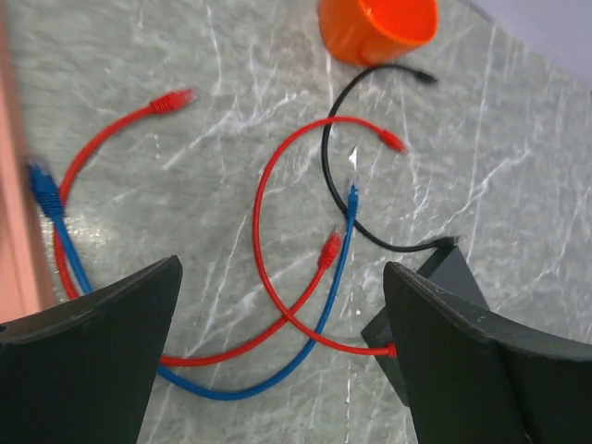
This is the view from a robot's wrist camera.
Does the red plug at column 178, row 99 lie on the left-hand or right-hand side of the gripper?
Left
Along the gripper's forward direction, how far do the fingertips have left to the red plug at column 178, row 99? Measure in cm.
18.0 centimetres
